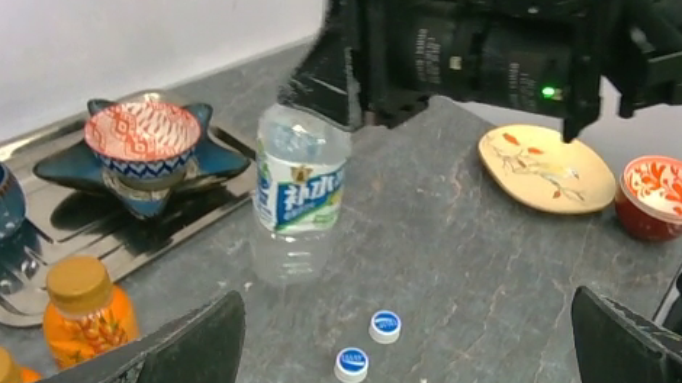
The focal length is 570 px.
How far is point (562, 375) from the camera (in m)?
0.576
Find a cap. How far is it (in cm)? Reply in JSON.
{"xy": [353, 360], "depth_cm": 52.3}
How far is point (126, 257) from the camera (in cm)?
57.2
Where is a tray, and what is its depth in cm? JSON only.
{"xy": [68, 222], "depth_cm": 59.0}
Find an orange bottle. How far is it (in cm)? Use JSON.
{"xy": [89, 321], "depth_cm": 41.6}
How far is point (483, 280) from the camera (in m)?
0.650
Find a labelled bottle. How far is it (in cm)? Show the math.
Pixel: (305, 151)
Edge pixels: (256, 193), (341, 197)
Apparent size = √((341 − 256)² + (197 − 193)²) = 85 px
True size ≈ 6.7 cm
Depth = focal length × true size ÷ apparent size = 570 × 6.7 ÷ 85 = 44.9 cm
